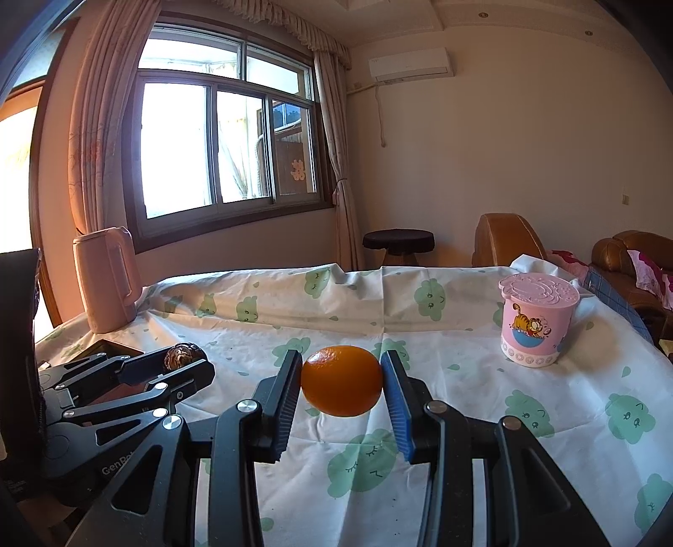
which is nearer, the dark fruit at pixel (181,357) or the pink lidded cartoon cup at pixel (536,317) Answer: the dark fruit
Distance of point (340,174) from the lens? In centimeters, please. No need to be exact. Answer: about 221 centimeters
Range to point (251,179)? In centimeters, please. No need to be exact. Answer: about 168 centimeters
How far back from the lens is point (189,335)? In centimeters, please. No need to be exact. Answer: about 36 centimeters
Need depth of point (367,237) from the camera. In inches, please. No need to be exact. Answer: about 83 inches
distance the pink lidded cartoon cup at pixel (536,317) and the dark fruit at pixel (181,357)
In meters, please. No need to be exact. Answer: about 0.31 meters
